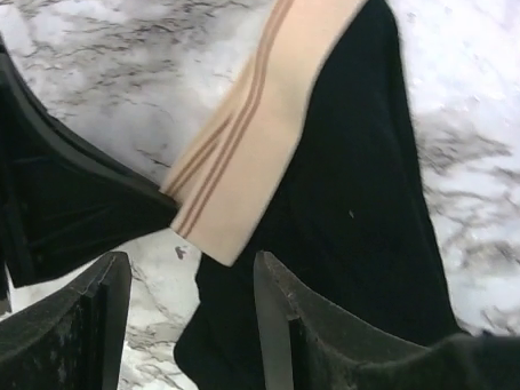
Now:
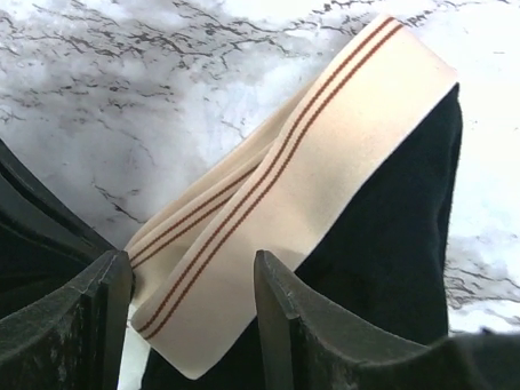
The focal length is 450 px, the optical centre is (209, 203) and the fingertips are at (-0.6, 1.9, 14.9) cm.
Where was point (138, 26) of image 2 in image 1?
[137, 23]
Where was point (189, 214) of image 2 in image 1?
[202, 148]
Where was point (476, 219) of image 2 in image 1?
[436, 93]
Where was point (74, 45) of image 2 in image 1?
[97, 50]
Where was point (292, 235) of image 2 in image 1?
[279, 139]
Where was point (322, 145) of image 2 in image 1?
[282, 66]
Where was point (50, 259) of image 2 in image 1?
[107, 193]
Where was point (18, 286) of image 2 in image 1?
[90, 214]
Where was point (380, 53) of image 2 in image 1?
out of view
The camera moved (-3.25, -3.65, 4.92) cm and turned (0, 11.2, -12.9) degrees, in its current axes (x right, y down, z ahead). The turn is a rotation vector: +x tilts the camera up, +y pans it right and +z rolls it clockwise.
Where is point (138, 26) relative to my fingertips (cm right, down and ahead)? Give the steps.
Match in image 1: (137, 23)
Lens distortion: small
Without the rotation = (137, 23) rotated by (0, -11.2, 12.9) degrees = (88, -7)
Parallax in x = 88 - 138 = -50 px
Pixels from centre = 88 - 209 = -121 px
Depth = (focal length * move right - pixels from centre * move ahead) / parallax = (450 * (-3.25) - (-121) * 4.92) / (-50) = (-1462.5 - (-595.32)) / (-50) = -867.18 / (-50) = 17.3 cm
Right of the camera = (x - centre x) * depth / focal length = (138 - 209) * 17.3 / 450 = -2.7 cm
Down from the camera = (y - centre y) * depth / focal length = (26 - 203) * 17.3 / 450 = -6.8 cm
From the fingertips = (right, down, depth) - fingertips = (-2.7, -6.8, 17.3) - (-0.6, 1.9, 14.9) = (-2.1, -8.7, 2.4) cm
Between the fingers? no
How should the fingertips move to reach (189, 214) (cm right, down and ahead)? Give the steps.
Match in image 1: (202, 148)
Lens distortion: small
Without the rotation = (202, 148) rotated by (0, -11.2, 12.9) degrees = (126, 137)
Parallax in y = 137 - 214 = -77 px
Pixels from centre = 137 - 203 = -66 px
Depth = (focal length * move down - pixels from centre * move ahead) / parallax = (450 * (-3.65) - (-66) * 4.92) / (-77) = (-1642.5 - (-324.72)) / (-77) = -1317.78 / (-77) = 17.1 cm
Right of the camera = (x - centre x) * depth / focal length = (189 - 209) * 17.1 / 450 = -0.8 cm
Down from the camera = (y - centre y) * depth / focal length = (214 - 203) * 17.1 / 450 = 0.4 cm
From the fingertips = (right, down, depth) - fingertips = (-0.8, 0.4, 17.1) - (-0.6, 1.9, 14.9) = (-0.2, -1.5, 2.2) cm
Between the fingers? no
